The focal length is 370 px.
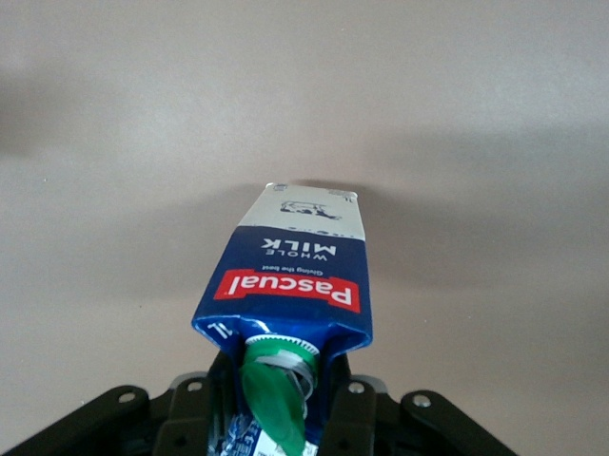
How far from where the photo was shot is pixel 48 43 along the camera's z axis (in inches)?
13.33

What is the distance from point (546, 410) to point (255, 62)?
483mm

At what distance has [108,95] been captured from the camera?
348 mm

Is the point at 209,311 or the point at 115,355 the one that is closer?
the point at 209,311

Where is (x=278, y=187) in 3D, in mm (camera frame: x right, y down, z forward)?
(-23, -34, 286)

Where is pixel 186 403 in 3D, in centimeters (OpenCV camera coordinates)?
(-3.5, 5.0, 10.7)

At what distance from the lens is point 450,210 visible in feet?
1.181

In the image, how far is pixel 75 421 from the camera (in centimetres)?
9.8

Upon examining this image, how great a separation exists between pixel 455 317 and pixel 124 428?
0.355 m

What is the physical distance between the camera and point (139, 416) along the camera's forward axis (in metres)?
0.106

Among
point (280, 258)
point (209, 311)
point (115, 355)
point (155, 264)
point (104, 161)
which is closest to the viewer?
point (209, 311)

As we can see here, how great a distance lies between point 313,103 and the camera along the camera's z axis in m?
0.341

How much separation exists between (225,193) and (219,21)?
0.509 feet

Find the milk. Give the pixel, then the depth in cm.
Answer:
(290,275), 15.5 cm

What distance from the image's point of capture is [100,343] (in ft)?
1.372

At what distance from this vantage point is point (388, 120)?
342 millimetres

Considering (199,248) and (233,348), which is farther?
(199,248)

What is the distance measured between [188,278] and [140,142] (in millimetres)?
146
